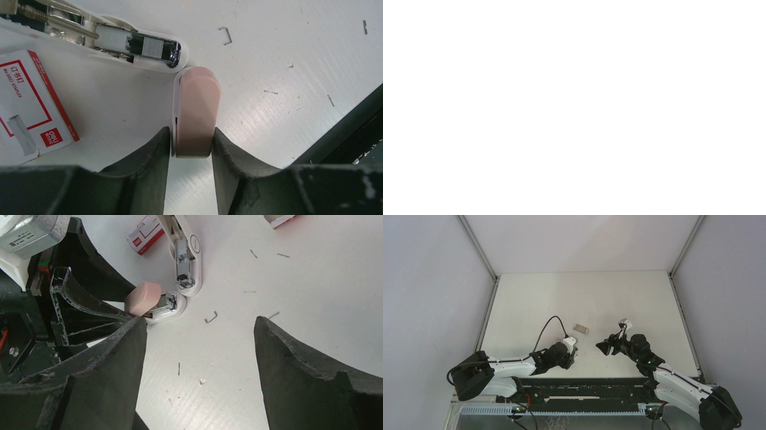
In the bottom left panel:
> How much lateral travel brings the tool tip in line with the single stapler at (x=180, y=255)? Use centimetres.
It's 2.2 centimetres left.
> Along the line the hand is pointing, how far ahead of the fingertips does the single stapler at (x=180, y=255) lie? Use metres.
About 0.139 metres.
